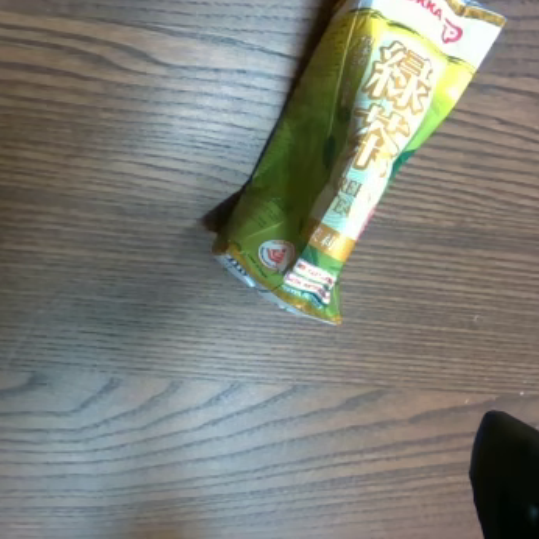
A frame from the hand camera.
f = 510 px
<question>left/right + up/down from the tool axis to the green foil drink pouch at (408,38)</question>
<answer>73 mm right, then 65 mm up</answer>
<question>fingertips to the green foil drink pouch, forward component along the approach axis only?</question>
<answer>118 mm</answer>
